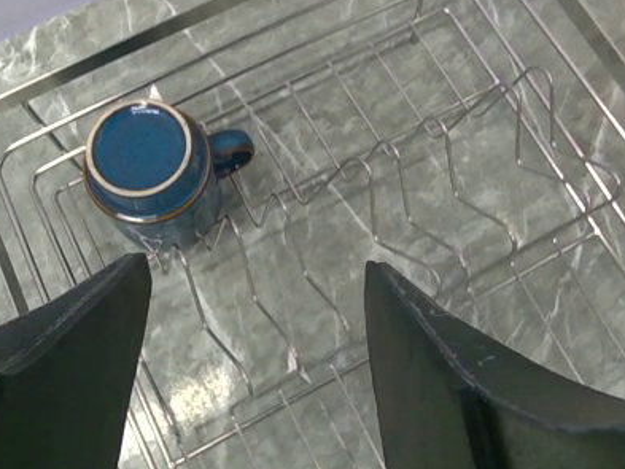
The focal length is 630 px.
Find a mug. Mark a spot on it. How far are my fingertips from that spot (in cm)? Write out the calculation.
Where the fingertips would meet: pixel (256, 272), depth ≈ 14.9 cm
Mug: pixel (153, 174), depth ≈ 28.7 cm
Ahead = object depth - fingertip depth = 28.7 - 14.9 = 13.8 cm
Right of the fingertips ≈ -5.3 cm
Down from the fingertips ≈ -2.9 cm
Straight-line distance = sqrt(ahead^2 + right^2 + down^2) = sqrt(13.8^2 + (-5.3)^2 + (-2.9)^2) = 15.1 cm
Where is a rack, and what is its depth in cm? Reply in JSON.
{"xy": [422, 83], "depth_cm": 42.1}
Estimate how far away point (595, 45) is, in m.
0.313
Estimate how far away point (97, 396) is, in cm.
11.2
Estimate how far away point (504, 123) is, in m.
0.413
